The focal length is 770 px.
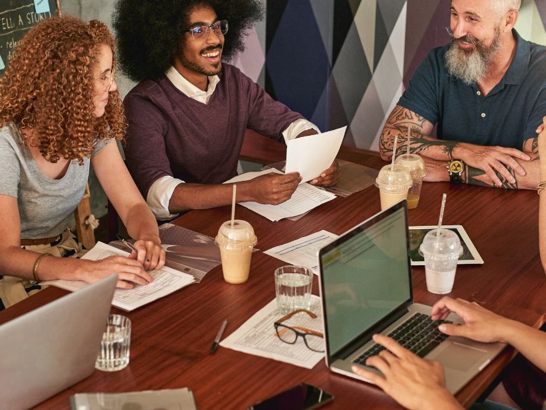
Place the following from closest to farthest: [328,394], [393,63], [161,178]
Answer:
[328,394]
[161,178]
[393,63]

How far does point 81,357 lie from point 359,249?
565 mm

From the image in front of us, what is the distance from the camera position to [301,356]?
5.01 feet

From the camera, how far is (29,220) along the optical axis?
7.38ft

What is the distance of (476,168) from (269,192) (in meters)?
0.73

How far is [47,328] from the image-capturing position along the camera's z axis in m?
1.26

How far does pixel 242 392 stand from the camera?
1.42m

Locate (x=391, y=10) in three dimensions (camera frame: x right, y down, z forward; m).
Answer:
(0.58, -0.95, 3.81)

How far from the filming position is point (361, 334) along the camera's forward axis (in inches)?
60.5

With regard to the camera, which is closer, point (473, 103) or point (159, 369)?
point (159, 369)

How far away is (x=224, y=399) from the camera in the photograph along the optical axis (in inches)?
54.8

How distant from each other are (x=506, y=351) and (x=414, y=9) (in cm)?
250

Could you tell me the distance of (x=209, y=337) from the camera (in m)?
1.60

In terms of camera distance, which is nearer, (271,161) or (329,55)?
(271,161)

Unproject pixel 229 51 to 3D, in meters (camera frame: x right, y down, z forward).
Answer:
(-0.18, -0.63, 3.19)

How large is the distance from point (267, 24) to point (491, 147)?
193 cm

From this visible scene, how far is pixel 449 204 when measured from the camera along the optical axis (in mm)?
2390

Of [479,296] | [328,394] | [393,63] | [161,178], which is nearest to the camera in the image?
[328,394]

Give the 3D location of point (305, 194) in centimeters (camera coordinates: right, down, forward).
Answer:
(10, -3, 240)

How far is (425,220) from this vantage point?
2247 millimetres

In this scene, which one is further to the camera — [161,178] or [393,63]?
[393,63]

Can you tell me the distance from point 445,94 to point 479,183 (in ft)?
1.63

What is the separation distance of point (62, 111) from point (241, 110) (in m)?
0.93
